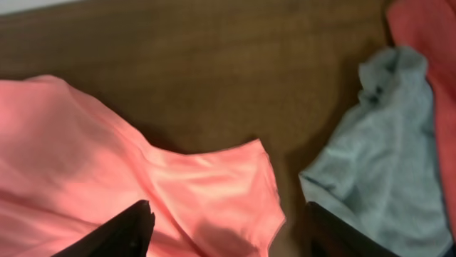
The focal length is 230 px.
Looking at the gripper, is the pale grey-blue garment @ column 371, row 178 off to its left or its right?
Answer:
right
Is the separation between the pink fabric @ column 83, row 166 and the tool tip below 40 centimetres? Reply YES or NO.
Answer:
YES
what's the forward distance to the pale grey-blue garment @ column 371, row 178 from the fingertips along the gripper's axis
Measure in cm. Digits only.
Answer:
9.6
